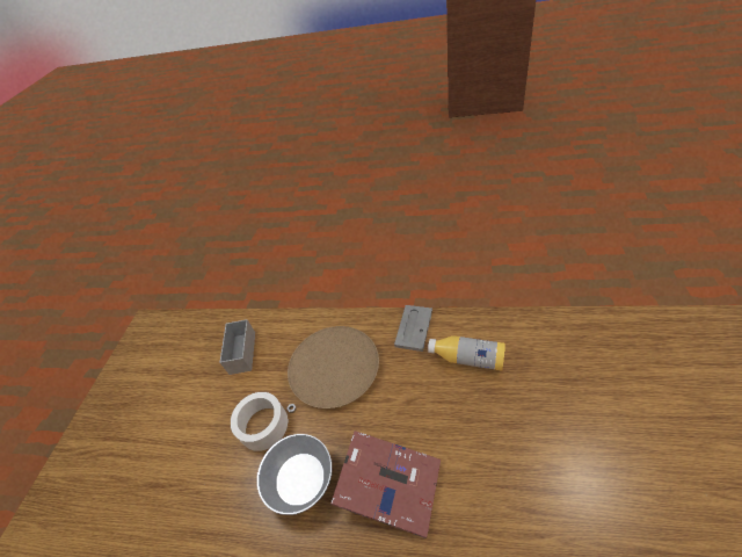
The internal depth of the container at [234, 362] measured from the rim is 5.2 cm.
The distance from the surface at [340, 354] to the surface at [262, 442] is 24.5 cm.
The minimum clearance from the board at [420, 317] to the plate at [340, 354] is 4.1 cm.
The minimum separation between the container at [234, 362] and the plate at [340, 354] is 9.2 cm.
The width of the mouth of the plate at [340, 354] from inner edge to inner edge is 20.0 cm.
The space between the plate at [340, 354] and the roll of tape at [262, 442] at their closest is 3.4 cm.
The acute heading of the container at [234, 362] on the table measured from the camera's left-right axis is 83°.
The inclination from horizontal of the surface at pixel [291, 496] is 1°.
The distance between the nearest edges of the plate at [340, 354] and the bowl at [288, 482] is 7.2 cm.
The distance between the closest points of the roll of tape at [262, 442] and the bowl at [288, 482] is 2.5 cm.
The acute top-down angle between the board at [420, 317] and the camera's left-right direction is 74°.
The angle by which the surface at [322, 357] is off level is 0°.
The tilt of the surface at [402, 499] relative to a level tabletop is 14°.
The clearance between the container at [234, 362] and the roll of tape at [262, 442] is 9.2 cm.
